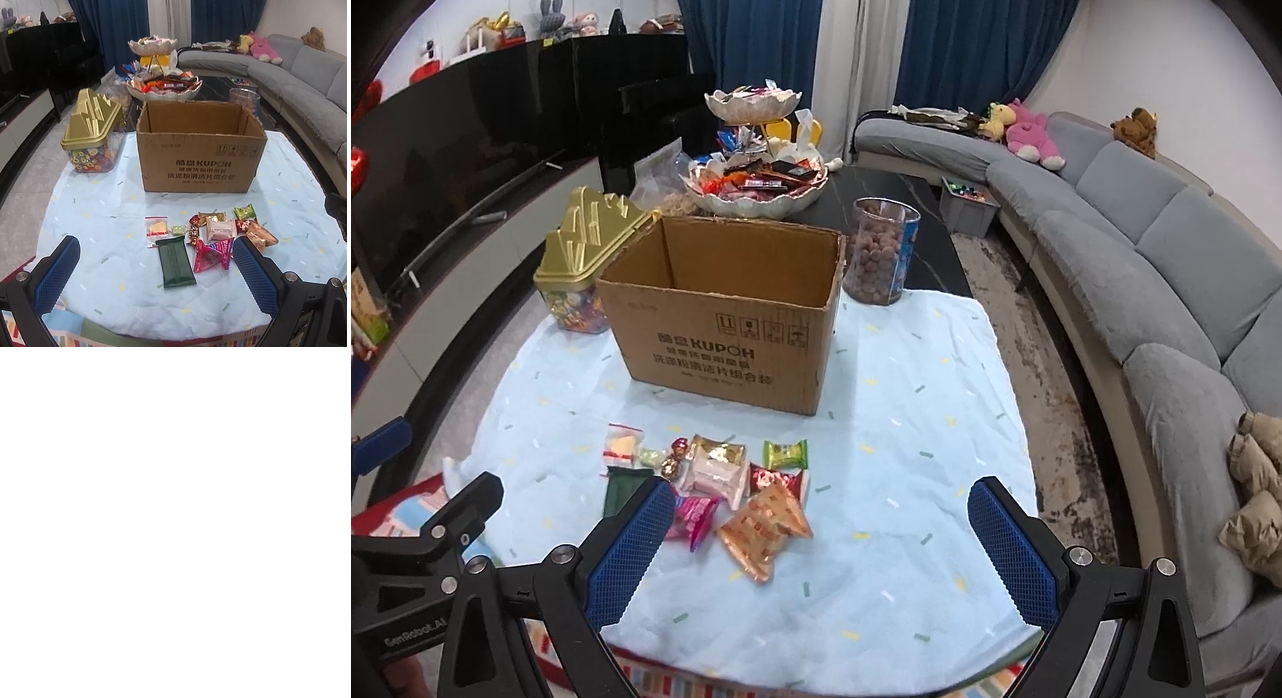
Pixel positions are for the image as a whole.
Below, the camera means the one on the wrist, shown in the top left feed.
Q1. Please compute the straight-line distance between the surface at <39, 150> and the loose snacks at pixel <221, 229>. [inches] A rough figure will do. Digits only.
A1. 61

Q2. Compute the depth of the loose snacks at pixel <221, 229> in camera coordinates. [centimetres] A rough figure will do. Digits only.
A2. 31

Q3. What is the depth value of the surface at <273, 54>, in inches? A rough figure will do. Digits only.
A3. 69

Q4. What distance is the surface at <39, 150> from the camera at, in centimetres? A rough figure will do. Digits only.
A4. 126

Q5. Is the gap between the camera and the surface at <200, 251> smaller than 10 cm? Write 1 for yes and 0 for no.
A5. 0

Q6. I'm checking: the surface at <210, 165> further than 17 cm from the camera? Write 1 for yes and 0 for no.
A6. 1

